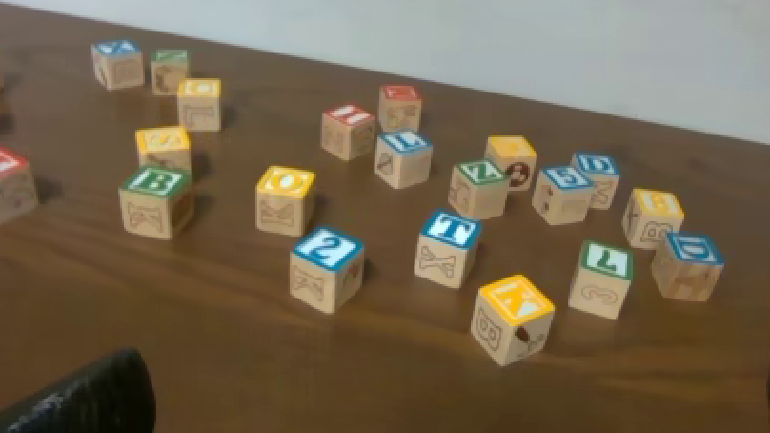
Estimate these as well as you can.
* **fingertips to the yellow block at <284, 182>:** 30 centimeters
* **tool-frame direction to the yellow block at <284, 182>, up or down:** down
